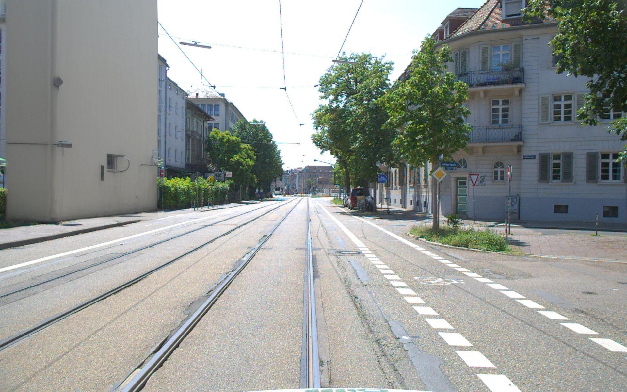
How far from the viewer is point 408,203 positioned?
47.1 metres

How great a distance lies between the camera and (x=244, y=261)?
1215 cm

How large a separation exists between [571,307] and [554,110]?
3139cm

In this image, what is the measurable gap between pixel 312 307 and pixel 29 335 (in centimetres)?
343

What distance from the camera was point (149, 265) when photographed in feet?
36.3

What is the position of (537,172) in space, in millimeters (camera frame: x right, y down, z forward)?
(13110, -1139, 31634)

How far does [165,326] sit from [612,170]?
115ft

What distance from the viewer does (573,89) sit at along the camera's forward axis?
30.8 metres

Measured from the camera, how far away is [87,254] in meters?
13.2

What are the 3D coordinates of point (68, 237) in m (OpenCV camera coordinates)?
(-8.65, 1.49, 18.24)

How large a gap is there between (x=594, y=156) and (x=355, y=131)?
59.3 feet

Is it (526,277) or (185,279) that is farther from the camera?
(526,277)

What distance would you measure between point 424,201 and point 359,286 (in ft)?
108

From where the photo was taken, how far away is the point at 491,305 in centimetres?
767

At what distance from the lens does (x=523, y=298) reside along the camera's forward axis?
8.25 m

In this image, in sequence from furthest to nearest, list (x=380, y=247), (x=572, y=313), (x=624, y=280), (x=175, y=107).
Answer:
1. (x=175, y=107)
2. (x=380, y=247)
3. (x=624, y=280)
4. (x=572, y=313)

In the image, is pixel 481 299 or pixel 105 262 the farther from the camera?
pixel 105 262

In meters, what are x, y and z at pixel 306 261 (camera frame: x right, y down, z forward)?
(-0.27, 1.50, 12.01)

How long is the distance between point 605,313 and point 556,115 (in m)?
27.1

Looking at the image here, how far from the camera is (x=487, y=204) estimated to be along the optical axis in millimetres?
33074

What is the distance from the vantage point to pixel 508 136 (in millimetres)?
31917

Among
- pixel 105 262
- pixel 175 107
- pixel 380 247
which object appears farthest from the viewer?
pixel 175 107

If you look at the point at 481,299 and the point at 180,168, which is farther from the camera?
the point at 180,168
